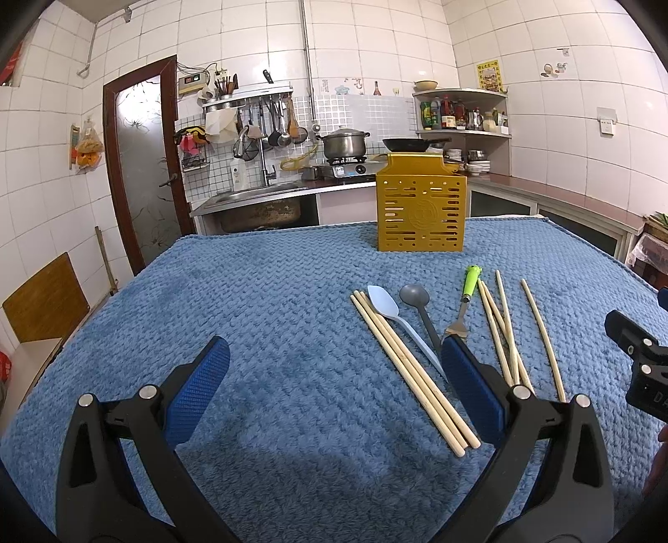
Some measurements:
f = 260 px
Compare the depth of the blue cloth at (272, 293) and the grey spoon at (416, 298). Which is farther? the blue cloth
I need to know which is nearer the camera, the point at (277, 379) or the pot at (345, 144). the point at (277, 379)
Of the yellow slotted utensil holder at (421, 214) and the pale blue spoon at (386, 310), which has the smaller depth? the pale blue spoon
